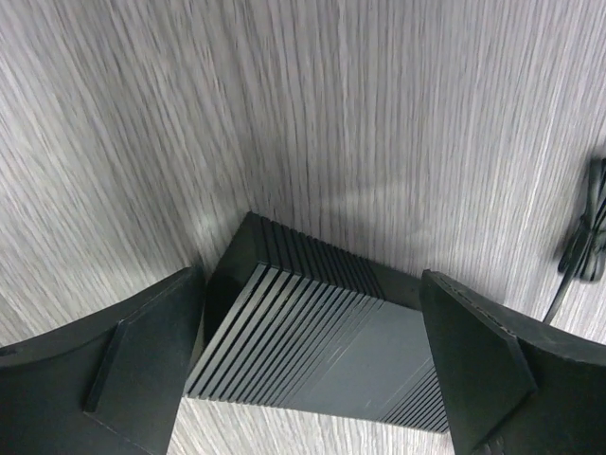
[request] Depth-wise, the point at x=505, y=435 or the point at x=82, y=22: which comes first?
[reply] point at x=505, y=435
[request] How far off is the point at x=394, y=39 from whoever took this picture? (in cm) Digits only.
[reply] 12.0
[request] What's the as-the-crow-flies distance from the point at x=299, y=45 to the point at x=493, y=375? (in cm) Digits only.
[reply] 9.9
[request] How far is the point at x=299, y=45 from where the picture was taken? (in cm) Digits only.
[reply] 11.6
[request] Which of these two is further from the camera: the point at x=259, y=285, the point at x=493, y=375?
[reply] point at x=259, y=285
[request] What depth would a depth sensor at the camera report for the point at x=95, y=236? (in cm) Digits only.
[reply] 13.7
[request] what's the real distance the point at x=95, y=236 to the point at x=394, y=39
(in cm) Digits only.
[reply] 11.3
